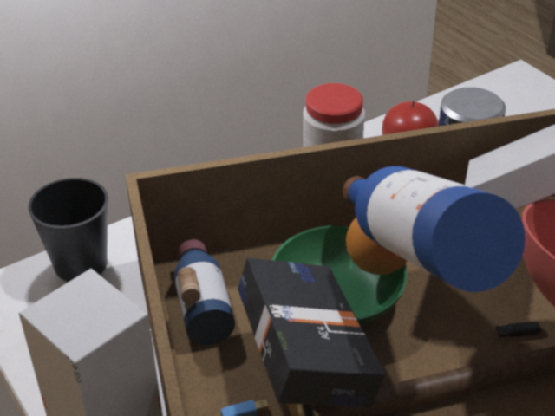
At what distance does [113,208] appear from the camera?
1351 millimetres

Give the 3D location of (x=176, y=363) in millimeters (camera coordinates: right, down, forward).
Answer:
(-99, 153, 925)

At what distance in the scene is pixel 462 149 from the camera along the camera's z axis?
1.043 meters

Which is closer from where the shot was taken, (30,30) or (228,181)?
(228,181)

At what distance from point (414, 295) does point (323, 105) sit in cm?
22.8

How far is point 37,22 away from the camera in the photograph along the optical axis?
44.32 inches

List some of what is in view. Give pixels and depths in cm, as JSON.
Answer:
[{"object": "cylinder", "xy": [188, 285], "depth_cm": 90.9}]

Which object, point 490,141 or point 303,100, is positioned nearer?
point 490,141

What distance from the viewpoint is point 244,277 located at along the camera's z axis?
0.903 meters

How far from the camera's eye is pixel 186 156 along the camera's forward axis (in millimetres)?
1375

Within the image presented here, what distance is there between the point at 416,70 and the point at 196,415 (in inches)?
33.78

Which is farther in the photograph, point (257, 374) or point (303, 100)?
point (303, 100)

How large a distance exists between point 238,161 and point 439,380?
0.998 feet

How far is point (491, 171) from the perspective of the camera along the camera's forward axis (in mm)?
900

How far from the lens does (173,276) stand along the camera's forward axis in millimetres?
1019

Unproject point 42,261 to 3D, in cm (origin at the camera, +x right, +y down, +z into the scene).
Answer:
(-26.1, 5.9, 104.6)

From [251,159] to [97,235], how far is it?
0.180 metres

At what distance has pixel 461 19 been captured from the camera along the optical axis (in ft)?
9.046
